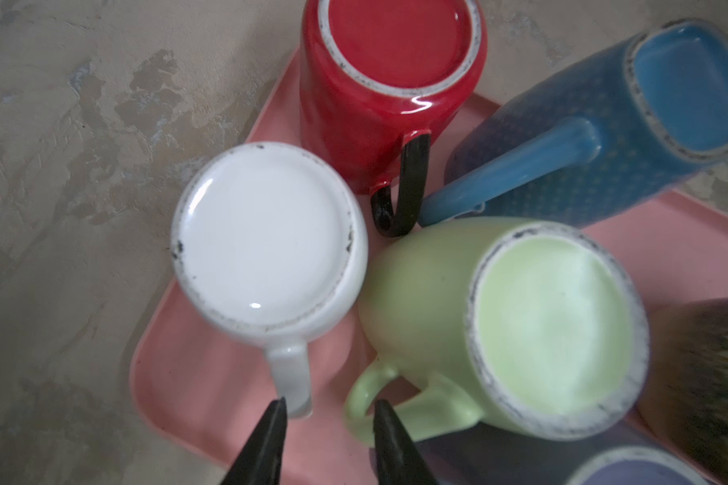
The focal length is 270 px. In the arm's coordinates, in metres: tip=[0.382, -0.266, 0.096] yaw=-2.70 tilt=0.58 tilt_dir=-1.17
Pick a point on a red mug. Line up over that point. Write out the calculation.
Red mug: pixel (392, 56)
Where the gripper would land: (324, 334)
Offset right in the picture ≈ 0.027 m
Offset up in the picture ≈ 0.121 m
Picture right, in the arm's axes = (cos(yaw), sin(yaw)) = (cos(-2.70), sin(-2.70)) = (-0.904, -0.427)
Picture up, in the arm's axes = (-sin(yaw), cos(yaw)) = (0.427, -0.904)
Move = offset right * picture right + offset up * picture up = 0.027 * (-0.904, -0.427) + 0.121 * (0.427, -0.904) = (0.027, -0.121) m
New position = tip + move = (0.382, -0.266) + (0.027, -0.121) = (0.409, -0.387) m
Distance to move = sqrt(0.027^2 + (-0.121)^2) = 0.124 m
Lined up before moving (within 0.02 m)? 0.124 >= 0.02, so no
